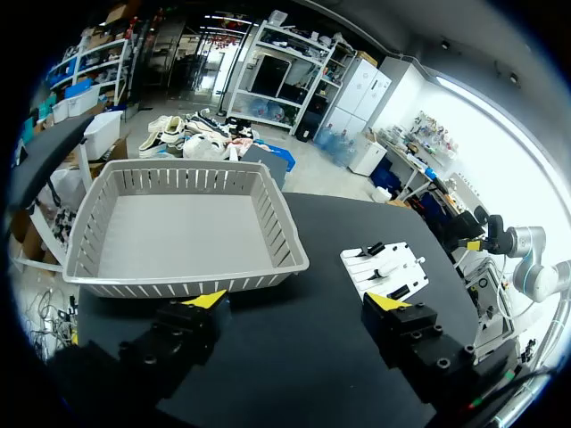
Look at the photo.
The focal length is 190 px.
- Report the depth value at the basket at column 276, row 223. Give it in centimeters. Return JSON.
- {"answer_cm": 31.5}
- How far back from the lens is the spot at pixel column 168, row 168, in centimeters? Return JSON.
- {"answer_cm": 28.0}
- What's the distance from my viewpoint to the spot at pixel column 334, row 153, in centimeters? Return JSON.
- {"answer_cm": 293.9}
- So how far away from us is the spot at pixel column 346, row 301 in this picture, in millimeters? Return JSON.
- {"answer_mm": 320}
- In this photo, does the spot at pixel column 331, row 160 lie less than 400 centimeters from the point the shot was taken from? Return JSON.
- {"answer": true}
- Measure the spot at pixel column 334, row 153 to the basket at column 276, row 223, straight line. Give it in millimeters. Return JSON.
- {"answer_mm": 2941}
